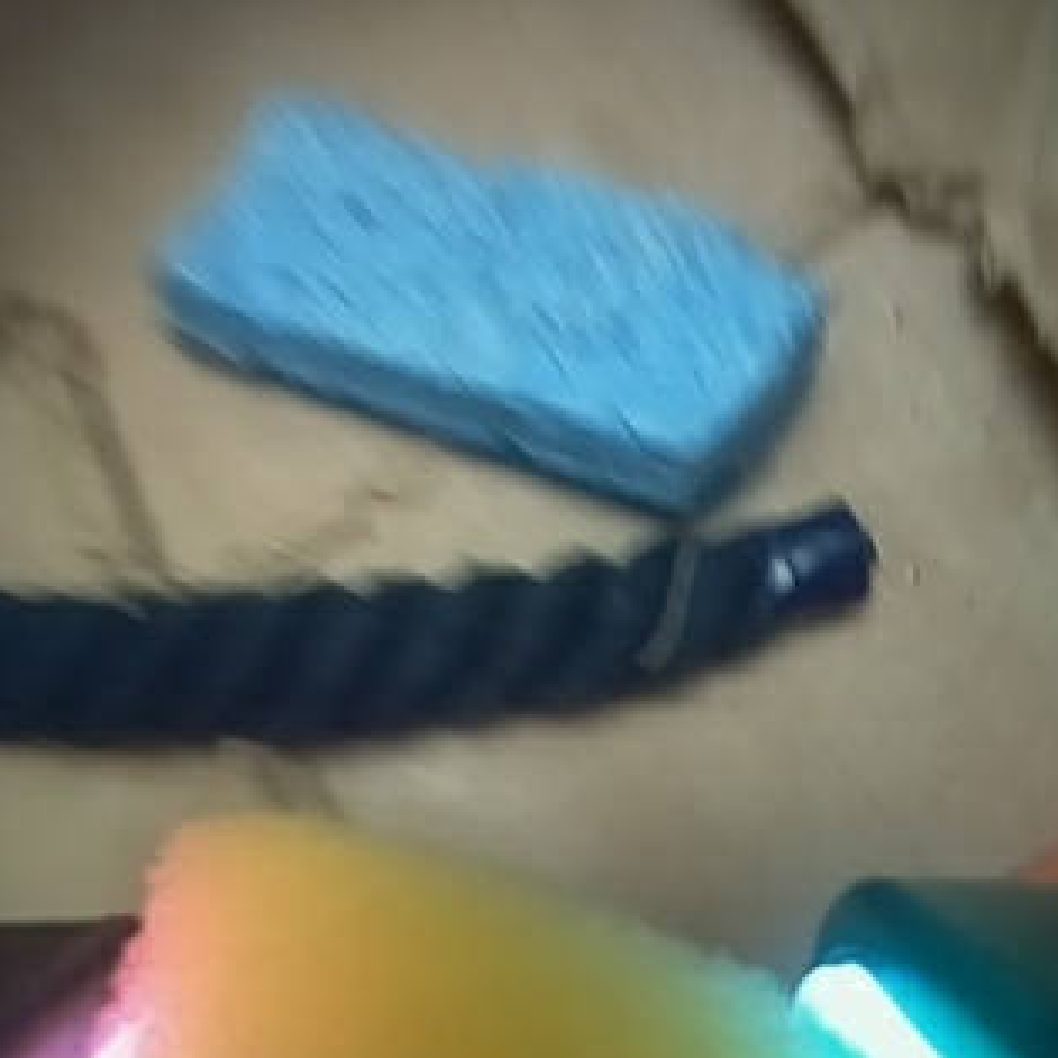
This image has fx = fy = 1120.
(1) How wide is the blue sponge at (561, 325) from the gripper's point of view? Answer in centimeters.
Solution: 3 cm
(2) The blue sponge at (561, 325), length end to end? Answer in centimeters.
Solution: 7 cm
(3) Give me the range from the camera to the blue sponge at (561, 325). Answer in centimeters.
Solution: 12 cm
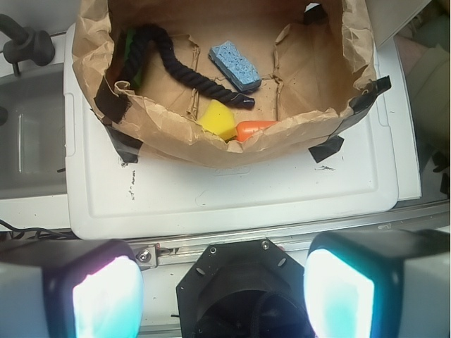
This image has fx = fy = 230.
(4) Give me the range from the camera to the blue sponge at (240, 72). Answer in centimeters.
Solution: 28 cm
